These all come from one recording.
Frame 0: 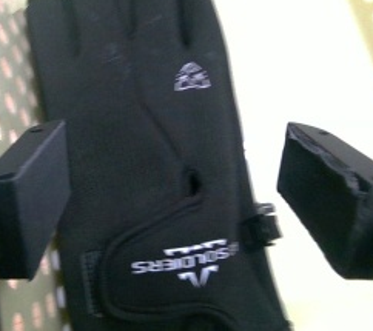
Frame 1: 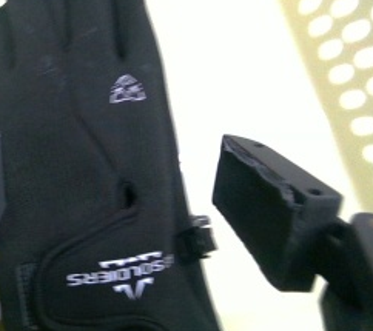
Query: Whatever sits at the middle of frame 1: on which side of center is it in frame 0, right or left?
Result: Right.
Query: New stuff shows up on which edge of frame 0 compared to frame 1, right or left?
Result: Left.
